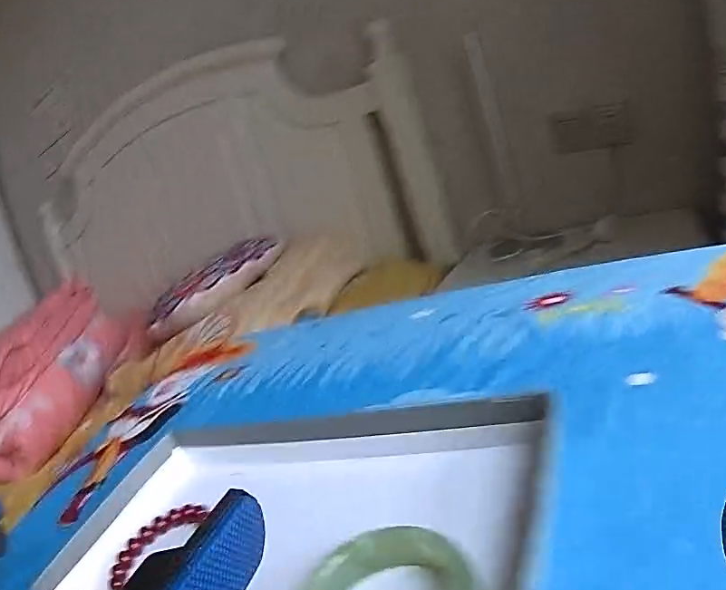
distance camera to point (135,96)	1483mm
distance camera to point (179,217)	1587mm
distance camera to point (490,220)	1200mm
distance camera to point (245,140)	1387mm
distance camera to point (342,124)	1261mm
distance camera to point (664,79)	949mm
